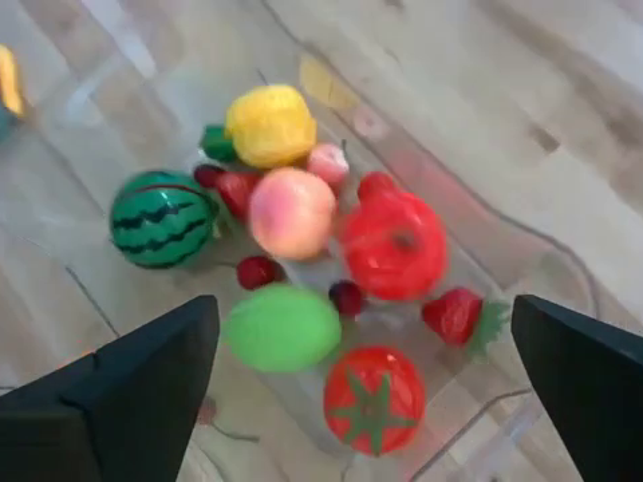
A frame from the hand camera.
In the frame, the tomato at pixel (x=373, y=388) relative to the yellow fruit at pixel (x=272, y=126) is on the right.
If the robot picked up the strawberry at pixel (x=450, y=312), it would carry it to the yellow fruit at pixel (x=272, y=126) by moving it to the left in the frame.
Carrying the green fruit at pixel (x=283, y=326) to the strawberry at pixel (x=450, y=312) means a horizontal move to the right in the frame.
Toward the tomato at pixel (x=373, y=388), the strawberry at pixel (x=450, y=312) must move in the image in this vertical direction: down.
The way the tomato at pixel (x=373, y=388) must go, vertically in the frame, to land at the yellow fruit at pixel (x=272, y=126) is up.
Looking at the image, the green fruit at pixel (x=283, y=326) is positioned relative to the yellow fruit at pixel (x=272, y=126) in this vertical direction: down.
